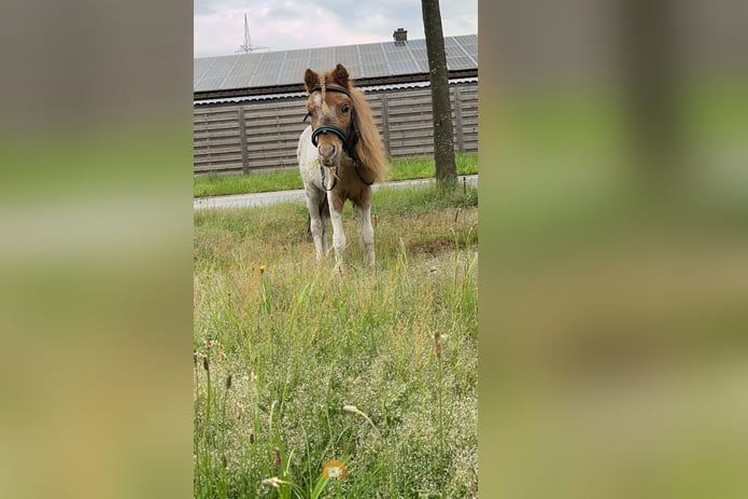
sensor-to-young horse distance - 363 cm
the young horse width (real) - 42 cm
